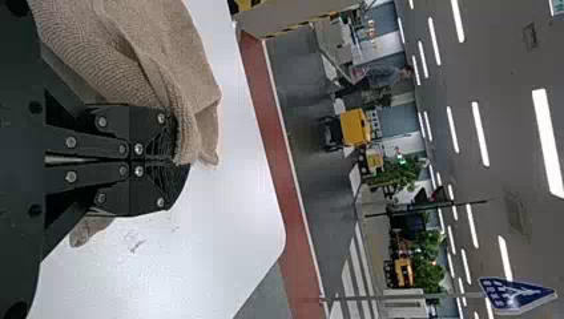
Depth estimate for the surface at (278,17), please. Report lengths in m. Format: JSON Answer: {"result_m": 2.52}
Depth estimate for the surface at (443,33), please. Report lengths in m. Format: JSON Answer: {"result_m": 6.84}
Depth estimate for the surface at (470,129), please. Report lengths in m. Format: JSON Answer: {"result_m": 6.29}
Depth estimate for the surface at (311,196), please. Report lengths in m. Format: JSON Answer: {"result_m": 3.65}
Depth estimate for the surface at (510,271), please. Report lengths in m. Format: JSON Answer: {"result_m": 5.48}
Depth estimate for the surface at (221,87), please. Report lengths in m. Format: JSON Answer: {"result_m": 0.45}
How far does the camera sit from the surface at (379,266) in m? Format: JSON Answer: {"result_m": 7.88}
